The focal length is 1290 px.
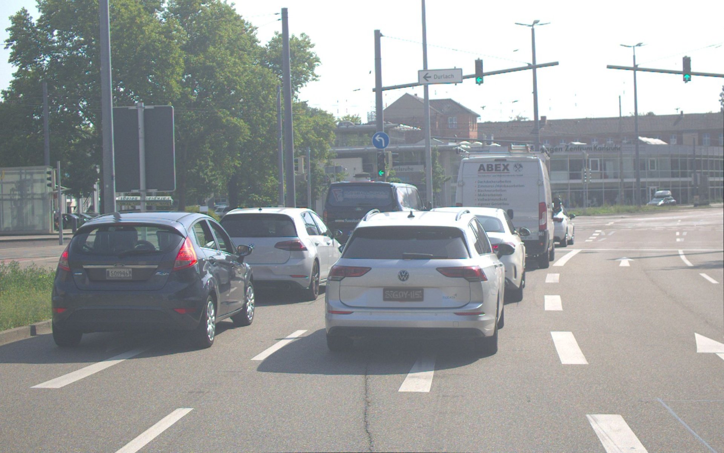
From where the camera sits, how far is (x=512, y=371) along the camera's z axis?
1174 centimetres

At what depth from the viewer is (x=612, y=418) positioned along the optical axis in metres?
9.35

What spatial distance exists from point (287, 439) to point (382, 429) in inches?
28.0

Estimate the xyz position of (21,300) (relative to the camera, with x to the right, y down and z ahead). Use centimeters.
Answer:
(-400, 92, 1528)

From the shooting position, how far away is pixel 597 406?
975cm

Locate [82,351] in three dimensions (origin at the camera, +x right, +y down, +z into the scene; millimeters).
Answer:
(-2861, 1327, 13358)

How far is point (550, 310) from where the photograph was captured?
1832 cm

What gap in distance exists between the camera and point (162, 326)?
13.1 metres

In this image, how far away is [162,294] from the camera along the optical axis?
13.1 metres

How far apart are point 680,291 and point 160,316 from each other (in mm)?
11482

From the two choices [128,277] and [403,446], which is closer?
[403,446]

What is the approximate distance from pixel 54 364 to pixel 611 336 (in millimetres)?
6394

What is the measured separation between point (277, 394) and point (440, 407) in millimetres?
1485

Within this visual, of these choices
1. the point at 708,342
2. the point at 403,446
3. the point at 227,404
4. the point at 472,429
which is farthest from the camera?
the point at 708,342

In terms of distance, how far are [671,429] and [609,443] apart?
2.85ft

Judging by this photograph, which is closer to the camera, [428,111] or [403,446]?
[403,446]

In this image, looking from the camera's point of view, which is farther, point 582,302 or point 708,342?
point 582,302

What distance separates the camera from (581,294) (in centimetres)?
2125

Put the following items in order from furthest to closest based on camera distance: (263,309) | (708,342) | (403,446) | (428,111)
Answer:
(428,111)
(263,309)
(708,342)
(403,446)

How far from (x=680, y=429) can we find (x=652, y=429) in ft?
0.61

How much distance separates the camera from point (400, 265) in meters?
12.3

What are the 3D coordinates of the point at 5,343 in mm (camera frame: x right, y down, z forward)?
(-3775, 1291, 13793)

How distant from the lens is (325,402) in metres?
10.0
